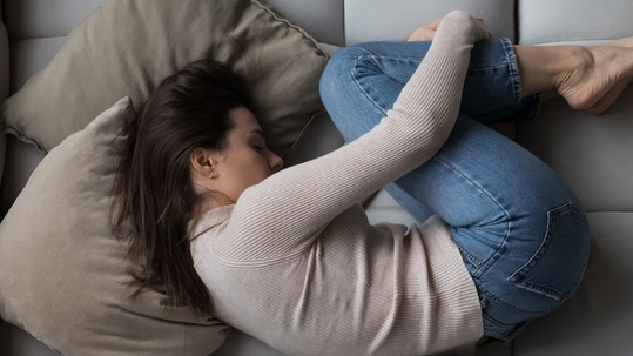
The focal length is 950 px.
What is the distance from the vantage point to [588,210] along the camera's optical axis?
1.92 metres

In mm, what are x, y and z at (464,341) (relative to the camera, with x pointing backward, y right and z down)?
(-1769, 277, 306)

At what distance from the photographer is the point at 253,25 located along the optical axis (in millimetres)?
2011

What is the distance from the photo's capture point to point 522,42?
2.03 m

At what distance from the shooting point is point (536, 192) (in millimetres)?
1680

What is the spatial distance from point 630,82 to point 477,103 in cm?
34

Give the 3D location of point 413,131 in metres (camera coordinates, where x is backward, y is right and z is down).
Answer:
(-1.68, 0.17, -0.08)

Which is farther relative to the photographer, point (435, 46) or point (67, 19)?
point (67, 19)

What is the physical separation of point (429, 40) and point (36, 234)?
0.86m

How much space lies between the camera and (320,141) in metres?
2.03

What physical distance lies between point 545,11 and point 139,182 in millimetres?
913

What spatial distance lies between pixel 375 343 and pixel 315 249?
0.21m

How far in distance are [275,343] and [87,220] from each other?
0.44 m

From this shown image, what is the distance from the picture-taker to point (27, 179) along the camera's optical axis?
2.10m

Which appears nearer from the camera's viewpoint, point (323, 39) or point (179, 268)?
point (179, 268)

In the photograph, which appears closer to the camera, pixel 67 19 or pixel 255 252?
pixel 255 252

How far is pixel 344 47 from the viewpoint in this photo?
6.53 ft

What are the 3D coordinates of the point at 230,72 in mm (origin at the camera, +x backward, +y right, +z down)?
(-1952, -174, -215)

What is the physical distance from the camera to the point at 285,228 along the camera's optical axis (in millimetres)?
1638

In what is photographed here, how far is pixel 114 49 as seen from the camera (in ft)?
6.56

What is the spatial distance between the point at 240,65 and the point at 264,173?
292mm
